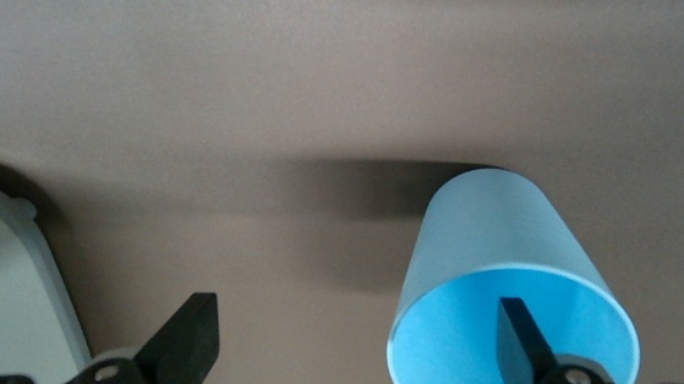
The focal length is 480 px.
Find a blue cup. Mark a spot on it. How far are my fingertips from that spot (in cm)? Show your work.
Where the fingertips would meet: at (358, 322), depth ≈ 16.4 cm
Blue cup: at (494, 241), depth ≈ 14.6 cm
Ahead = object depth − fingertip depth = 14.6 − 16.4 = -1.8 cm
Right of the fingertips ≈ 4.3 cm
Down from the fingertips ≈ -3.2 cm
Distance = √(ahead² + right² + down²) = √((-1.8)² + 4.3² + (-3.2)²) = 5.7 cm
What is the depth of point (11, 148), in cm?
23.2
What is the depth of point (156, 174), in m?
0.230
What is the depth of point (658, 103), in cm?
19.5
